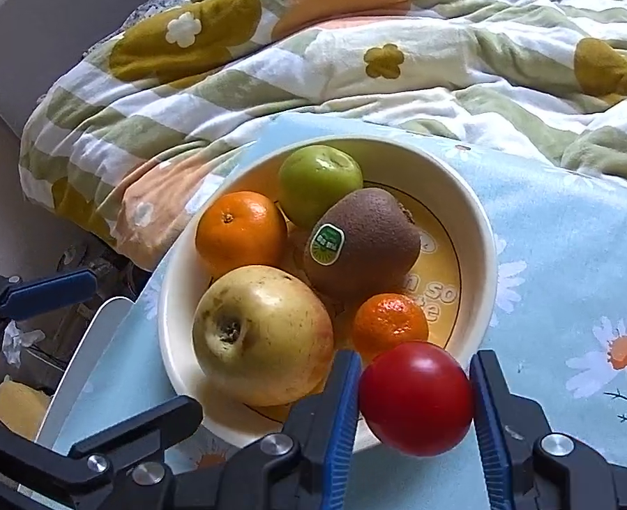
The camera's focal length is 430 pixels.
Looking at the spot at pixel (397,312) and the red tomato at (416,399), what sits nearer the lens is the red tomato at (416,399).
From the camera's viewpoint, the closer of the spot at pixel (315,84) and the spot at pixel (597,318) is the spot at pixel (597,318).
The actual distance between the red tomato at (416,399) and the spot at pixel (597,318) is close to 16 cm.
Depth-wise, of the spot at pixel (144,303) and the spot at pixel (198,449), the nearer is the spot at pixel (198,449).
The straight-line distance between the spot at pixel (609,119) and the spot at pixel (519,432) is 49 cm.
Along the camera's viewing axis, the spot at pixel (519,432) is 7 cm out.
